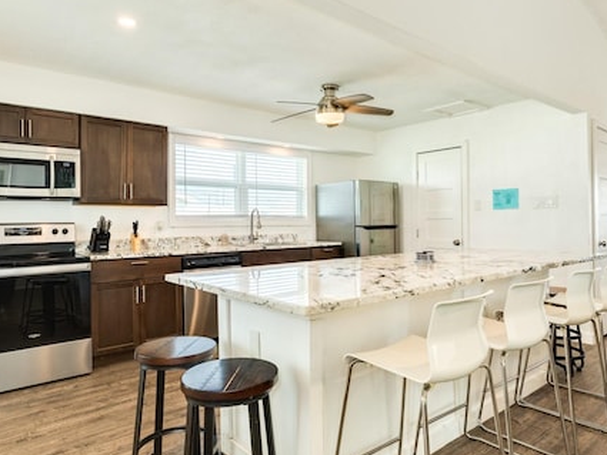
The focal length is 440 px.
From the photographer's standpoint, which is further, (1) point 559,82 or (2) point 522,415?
(1) point 559,82

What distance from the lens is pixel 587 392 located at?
2.89 metres

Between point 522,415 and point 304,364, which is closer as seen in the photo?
point 304,364

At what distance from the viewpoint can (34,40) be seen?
3106 millimetres

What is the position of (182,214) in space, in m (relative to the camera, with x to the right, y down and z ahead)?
(-1.30, -0.14, 4.79)

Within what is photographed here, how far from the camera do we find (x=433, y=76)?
3.87 meters

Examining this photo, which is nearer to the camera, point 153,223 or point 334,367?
point 334,367

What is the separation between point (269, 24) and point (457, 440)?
2.76 meters

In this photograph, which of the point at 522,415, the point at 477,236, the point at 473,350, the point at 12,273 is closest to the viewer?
the point at 473,350

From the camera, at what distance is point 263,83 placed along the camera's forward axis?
4.05 meters

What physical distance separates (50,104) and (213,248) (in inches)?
76.9

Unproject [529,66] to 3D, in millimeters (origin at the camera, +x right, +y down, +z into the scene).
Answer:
(1719, -1230, 3298)

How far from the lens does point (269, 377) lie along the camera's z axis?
1.63 metres

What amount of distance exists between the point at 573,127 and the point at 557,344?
2.07 metres

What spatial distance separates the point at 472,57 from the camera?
2.76 metres

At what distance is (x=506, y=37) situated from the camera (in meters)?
3.09

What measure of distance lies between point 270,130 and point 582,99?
316cm

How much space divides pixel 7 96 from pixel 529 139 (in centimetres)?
482

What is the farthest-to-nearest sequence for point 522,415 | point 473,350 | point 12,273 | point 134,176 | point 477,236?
1. point 477,236
2. point 134,176
3. point 12,273
4. point 522,415
5. point 473,350

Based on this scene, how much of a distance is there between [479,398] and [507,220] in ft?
9.06

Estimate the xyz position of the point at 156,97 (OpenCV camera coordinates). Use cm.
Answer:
(-142, -126, 431)

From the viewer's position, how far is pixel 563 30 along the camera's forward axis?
372cm

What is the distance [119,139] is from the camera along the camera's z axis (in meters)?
4.05
